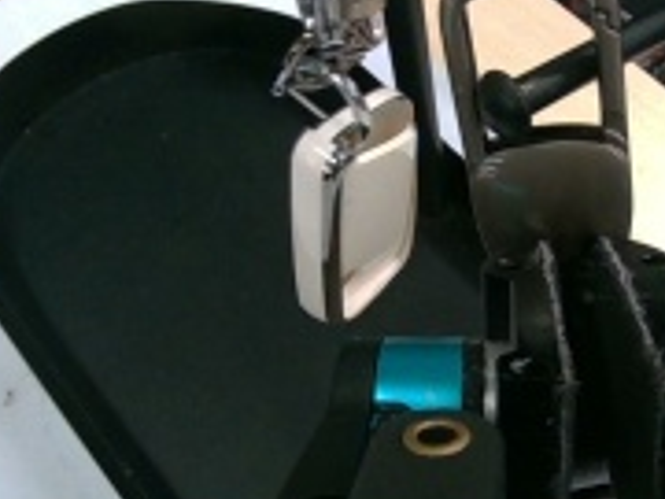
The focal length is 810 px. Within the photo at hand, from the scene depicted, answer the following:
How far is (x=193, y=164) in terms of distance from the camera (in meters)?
0.340

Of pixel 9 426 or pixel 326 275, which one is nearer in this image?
pixel 326 275

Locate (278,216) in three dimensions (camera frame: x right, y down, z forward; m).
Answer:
(-0.019, -0.013, 0.320)

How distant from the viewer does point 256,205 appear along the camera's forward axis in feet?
1.064

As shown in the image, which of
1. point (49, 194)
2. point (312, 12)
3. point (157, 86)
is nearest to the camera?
point (312, 12)

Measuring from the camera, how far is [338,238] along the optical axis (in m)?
0.190

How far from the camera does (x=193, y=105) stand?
35.7 centimetres

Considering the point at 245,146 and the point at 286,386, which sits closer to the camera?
the point at 286,386

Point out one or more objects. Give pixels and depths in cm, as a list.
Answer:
- black tray (134, 264): 31.7 cm
- white keychain (349, 216): 18.9 cm

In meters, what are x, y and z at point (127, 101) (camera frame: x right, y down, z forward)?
(-0.083, -0.062, 0.362)

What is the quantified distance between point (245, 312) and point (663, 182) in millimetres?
183

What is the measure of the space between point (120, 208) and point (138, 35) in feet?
0.265

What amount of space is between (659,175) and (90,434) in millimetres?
243

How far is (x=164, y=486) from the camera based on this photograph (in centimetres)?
26.8

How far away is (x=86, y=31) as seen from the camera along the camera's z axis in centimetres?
35.3

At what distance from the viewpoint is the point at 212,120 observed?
13.79 inches

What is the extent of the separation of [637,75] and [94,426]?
274mm

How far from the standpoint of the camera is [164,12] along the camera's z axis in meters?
0.357
